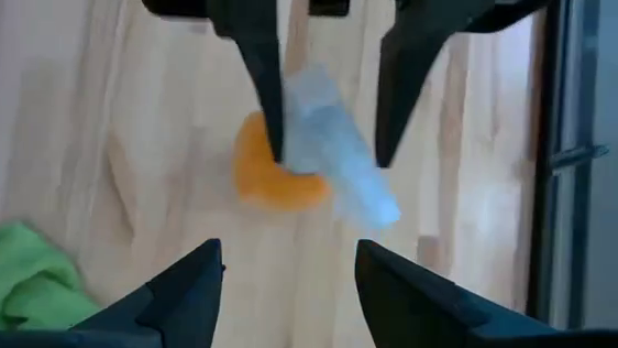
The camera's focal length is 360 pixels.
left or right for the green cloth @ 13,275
left
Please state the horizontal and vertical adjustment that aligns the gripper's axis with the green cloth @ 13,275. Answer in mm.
251 millimeters left, 135 millimeters down
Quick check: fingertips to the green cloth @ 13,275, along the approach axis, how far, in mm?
194 millimeters
